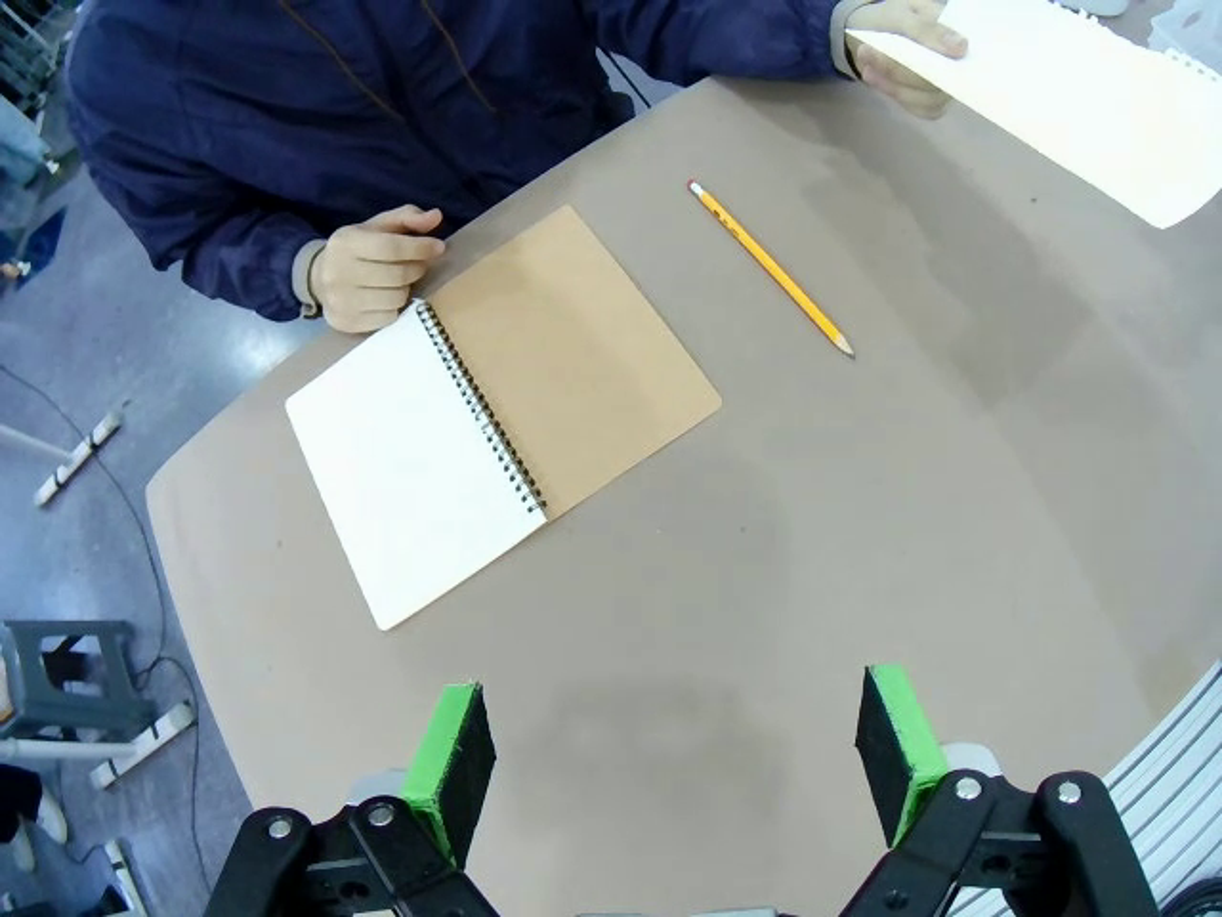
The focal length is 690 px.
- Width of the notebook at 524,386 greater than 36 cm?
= no
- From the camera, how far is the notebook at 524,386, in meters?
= 0.474
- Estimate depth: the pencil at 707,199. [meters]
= 0.476
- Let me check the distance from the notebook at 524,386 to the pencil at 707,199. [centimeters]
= 19.1
